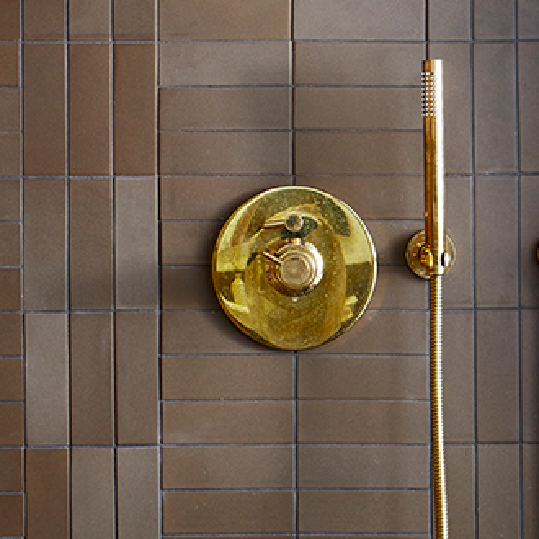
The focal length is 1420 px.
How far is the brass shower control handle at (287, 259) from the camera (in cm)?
175.2
